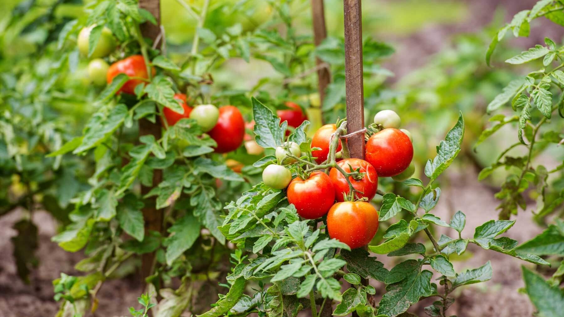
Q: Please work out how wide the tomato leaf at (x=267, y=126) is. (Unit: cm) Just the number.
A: 3.9
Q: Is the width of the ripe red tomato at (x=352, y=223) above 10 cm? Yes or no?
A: no
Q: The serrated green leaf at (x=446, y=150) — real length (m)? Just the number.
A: 0.089
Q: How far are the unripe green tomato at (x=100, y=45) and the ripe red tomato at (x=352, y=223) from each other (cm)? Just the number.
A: 60.2
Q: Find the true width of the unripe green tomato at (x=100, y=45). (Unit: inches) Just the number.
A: 2.6
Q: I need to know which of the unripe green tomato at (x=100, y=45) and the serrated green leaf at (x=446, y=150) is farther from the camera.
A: unripe green tomato
